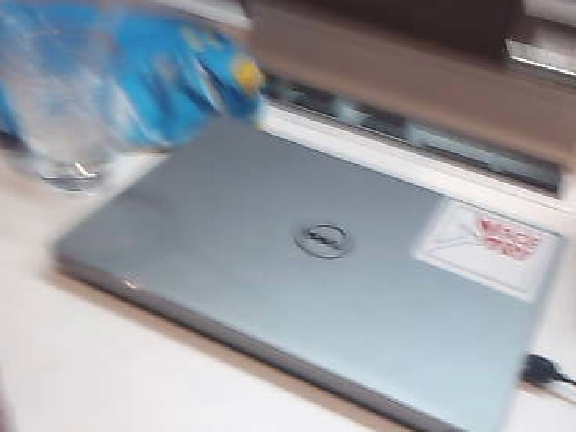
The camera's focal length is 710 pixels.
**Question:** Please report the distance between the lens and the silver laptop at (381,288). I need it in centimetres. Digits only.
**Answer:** 48.6

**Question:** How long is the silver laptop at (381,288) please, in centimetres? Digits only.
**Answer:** 31.1

